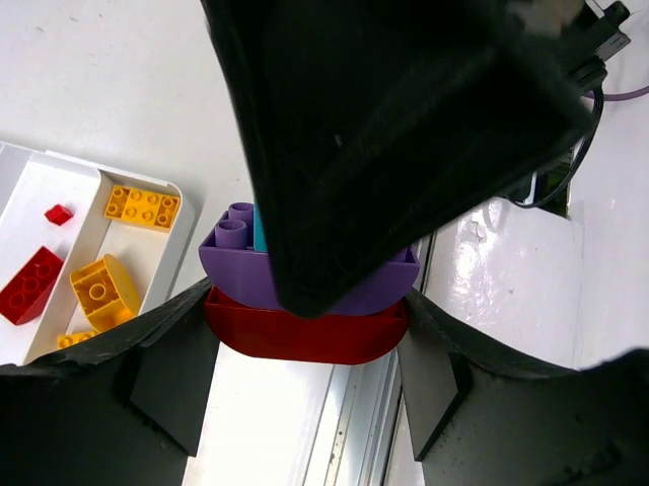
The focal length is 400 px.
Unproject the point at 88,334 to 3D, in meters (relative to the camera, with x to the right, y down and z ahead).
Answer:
(-0.201, 0.075, 0.336)

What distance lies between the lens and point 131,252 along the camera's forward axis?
37.1 cm

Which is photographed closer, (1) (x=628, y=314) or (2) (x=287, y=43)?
(2) (x=287, y=43)

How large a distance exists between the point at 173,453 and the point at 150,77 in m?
0.421

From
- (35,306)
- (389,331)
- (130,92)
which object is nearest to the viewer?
(389,331)

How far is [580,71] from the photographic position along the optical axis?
29.4cm

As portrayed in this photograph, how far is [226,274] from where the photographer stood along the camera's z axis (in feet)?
0.385

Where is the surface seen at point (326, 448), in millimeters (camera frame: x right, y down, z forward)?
(1, 176, 345)

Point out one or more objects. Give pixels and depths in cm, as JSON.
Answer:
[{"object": "red brick", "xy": [305, 335], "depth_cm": 12.6}, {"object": "purple brick", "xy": [231, 265], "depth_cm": 11.6}]

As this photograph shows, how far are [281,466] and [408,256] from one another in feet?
0.963

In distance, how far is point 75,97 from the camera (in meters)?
0.410

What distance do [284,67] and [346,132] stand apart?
16 mm

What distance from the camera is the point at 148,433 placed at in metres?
0.085

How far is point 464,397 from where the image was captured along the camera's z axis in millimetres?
75

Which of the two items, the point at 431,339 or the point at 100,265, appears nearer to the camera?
the point at 431,339

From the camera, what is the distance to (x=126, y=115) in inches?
16.03

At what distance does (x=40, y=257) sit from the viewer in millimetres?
344

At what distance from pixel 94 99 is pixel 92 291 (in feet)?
0.703
